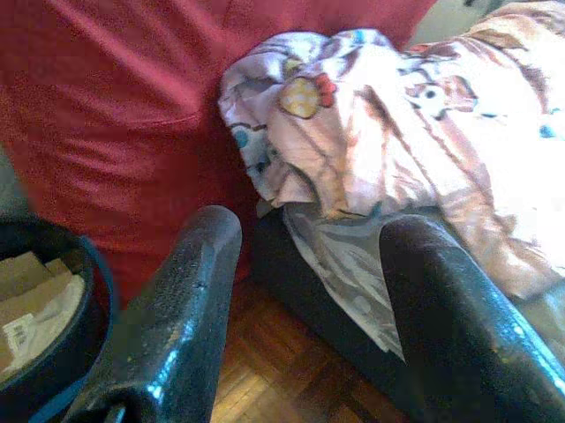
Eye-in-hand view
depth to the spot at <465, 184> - 45.6 cm
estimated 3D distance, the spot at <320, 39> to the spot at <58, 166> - 47.0 cm
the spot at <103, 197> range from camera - 52.8 cm
